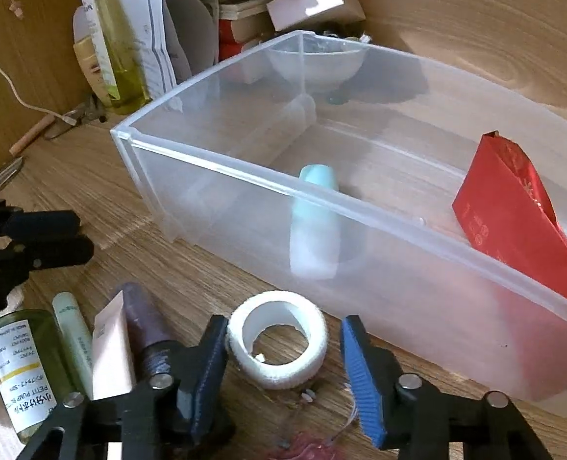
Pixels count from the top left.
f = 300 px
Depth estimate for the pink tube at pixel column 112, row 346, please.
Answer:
3.7 inches
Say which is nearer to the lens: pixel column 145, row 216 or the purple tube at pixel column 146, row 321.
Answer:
the purple tube at pixel column 146, row 321
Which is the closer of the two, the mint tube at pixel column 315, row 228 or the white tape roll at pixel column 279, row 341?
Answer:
the mint tube
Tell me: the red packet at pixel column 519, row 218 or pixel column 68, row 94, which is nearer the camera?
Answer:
the red packet at pixel column 519, row 218
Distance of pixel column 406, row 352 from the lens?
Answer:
4.8 inches
